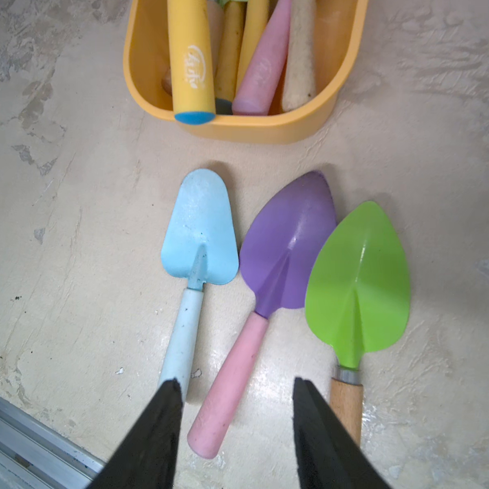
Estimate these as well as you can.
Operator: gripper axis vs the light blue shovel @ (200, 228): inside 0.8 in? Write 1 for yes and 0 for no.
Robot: 0
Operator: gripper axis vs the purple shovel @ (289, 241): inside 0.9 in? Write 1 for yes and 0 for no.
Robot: 0
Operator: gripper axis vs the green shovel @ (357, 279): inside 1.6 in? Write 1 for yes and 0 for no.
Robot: 0
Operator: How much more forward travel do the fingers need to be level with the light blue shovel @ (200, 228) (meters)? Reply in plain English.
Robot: In the pointing direction, the distance still to close between the jaws and the light blue shovel @ (200, 228) is 0.166 m.
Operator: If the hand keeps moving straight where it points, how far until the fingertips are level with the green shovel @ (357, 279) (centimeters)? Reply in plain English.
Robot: For the fingertips to be even with the green shovel @ (357, 279), the arm must advance 11.3 cm.
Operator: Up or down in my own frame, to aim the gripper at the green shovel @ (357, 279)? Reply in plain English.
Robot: To aim directly at the green shovel @ (357, 279), the end effector must shift, in its own frame, down.
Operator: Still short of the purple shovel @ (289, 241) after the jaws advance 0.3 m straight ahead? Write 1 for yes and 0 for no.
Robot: 0
